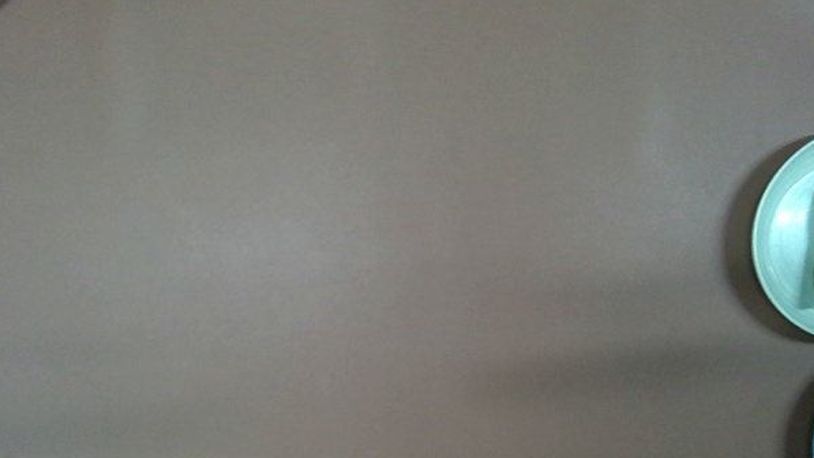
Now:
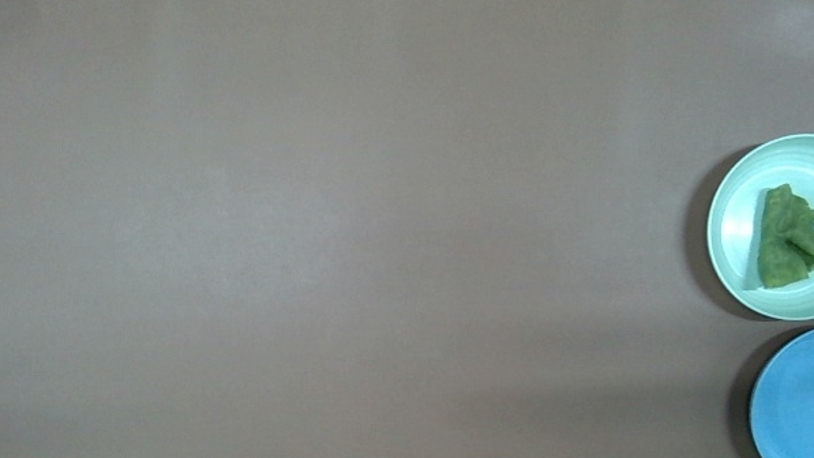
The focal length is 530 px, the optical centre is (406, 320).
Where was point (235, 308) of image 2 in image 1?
[219, 360]
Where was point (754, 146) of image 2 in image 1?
[807, 139]
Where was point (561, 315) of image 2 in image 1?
[582, 349]
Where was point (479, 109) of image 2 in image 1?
[475, 120]
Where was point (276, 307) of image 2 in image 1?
[263, 357]
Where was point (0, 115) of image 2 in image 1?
out of view
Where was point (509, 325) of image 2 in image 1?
[523, 363]
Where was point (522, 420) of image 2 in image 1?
out of view
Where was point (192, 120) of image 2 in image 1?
[157, 156]
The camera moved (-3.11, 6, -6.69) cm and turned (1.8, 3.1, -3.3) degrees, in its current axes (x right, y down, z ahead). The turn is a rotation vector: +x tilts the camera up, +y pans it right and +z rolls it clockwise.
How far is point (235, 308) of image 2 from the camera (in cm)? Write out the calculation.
In image 1: (219, 360)
Lens distortion: small
Without the rotation = (219, 360) rotated by (-1.8, -3.1, 3.3) degrees = (183, 366)
Parallax in y = 366 − 308 = 58 px
Pixels from centre = 366 − 320 = 46 px
Depth = (focal length × move down − pixels from centre × move ahead) / parallax = (530 × 6 − 46 × (-6.69)) / 58 = (3180 − (-307.74)) / 58 = 3487.74 / 58 = 60.1 cm
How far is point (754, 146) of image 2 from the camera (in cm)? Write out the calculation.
In image 1: (807, 139)
Lens distortion: small
Without the rotation = (807, 139) rotated by (-1.8, -3.1, 3.3) degrees = (769, 185)
Parallax in y = 185 − 146 = 39 px
Pixels from centre = 185 − 320 = -135 px
Depth = (focal length × move down − pixels from centre × move ahead) / parallax = (530 × 6 − (-135) × (-6.69)) / 39 = (3180 − 903.15) / 39 = 2276.85 / 39 = 58.4 cm
